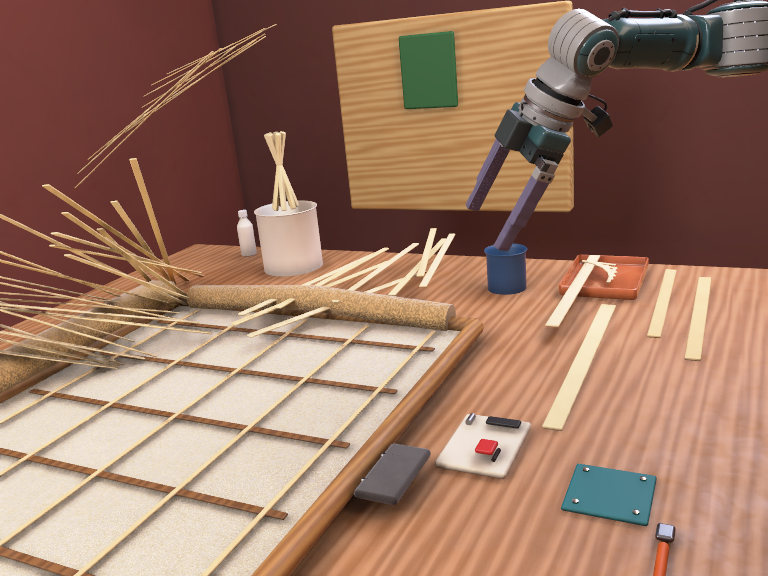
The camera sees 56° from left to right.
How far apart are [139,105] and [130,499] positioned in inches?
87.32

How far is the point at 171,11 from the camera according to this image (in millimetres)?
2966

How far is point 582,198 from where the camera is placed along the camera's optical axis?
9.159 ft

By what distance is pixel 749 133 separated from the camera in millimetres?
2477

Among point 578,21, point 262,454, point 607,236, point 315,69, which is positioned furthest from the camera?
point 315,69

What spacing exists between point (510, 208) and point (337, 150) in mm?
1141

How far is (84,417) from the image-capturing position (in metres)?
1.187

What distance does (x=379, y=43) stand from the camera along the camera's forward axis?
7.430 feet

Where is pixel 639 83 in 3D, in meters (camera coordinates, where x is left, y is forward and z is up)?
(-0.904, 2.570, 0.723)

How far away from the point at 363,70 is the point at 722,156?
1.288 m

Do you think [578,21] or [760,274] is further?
[760,274]

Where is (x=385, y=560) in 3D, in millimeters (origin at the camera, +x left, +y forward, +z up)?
(-2, 825, -309)

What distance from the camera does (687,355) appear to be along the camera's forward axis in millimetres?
1224

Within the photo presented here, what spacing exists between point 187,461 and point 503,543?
1.516 ft

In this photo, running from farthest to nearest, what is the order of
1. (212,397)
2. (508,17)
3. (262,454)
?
(508,17) → (212,397) → (262,454)

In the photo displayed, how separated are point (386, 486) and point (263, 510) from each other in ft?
0.504

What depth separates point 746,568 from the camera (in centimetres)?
76.1

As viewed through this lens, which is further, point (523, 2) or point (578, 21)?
point (523, 2)

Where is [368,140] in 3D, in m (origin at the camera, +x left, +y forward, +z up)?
(0.051, 2.393, 0.486)

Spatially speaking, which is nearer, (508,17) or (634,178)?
(508,17)

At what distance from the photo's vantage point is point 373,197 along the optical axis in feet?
8.063

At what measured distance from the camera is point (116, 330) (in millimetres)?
1504

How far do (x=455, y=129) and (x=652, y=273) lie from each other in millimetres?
864
